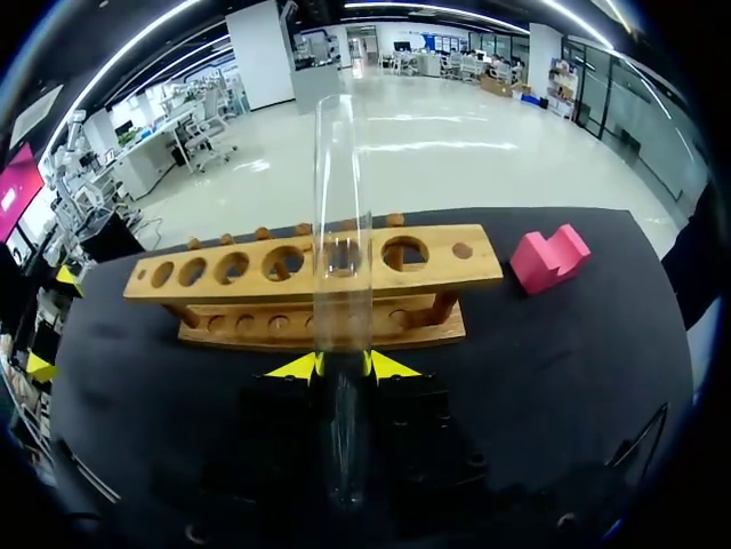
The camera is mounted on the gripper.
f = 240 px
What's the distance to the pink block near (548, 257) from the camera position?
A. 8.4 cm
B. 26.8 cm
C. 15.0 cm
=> C. 15.0 cm
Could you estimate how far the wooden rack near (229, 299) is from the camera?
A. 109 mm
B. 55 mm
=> A. 109 mm
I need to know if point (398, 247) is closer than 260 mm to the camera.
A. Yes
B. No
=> A. Yes
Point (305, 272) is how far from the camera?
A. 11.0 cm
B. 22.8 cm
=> A. 11.0 cm
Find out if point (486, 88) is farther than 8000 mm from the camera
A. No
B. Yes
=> A. No
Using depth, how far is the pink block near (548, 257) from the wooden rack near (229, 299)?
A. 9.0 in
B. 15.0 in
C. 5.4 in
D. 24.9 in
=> A. 9.0 in
